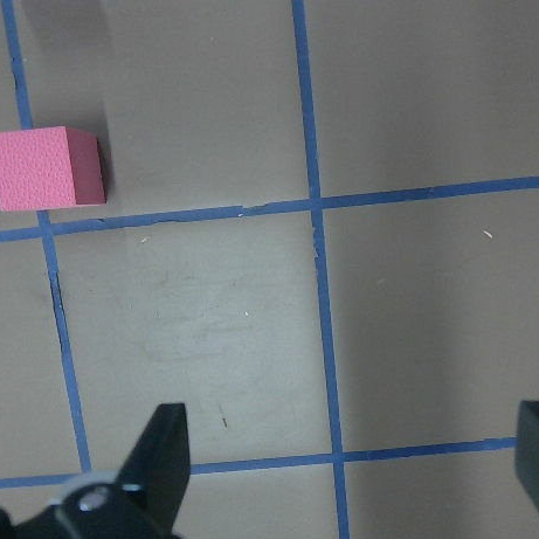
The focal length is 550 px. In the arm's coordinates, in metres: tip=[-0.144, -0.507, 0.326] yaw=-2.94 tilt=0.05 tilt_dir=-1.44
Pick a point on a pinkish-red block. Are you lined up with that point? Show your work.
Pinkish-red block: at (47, 168)
Spot straight below the gripper: (332, 266)
Error right in the picture ~ -0.216 m
Error up in the picture ~ 0.085 m
Picture right, in the arm's axes = (cos(yaw), sin(yaw)) = (cos(-2.94), sin(-2.94)) = (-0.980, -0.200)
Picture up, in the arm's axes = (-sin(yaw), cos(yaw)) = (0.200, -0.980)
Move = error right * picture right + error up * picture up = -0.216 * (-0.980, -0.200) + 0.085 * (0.200, -0.980) = (0.229, -0.040) m
New position = tip + move = (-0.144, -0.507) + (0.229, -0.040) = (0.085, -0.547) m
Length of the move = sqrt(0.229**2 + (-0.040)**2) = 0.232 m
Lined up (within 0.02 m)? 0.232 >= 0.02, so no
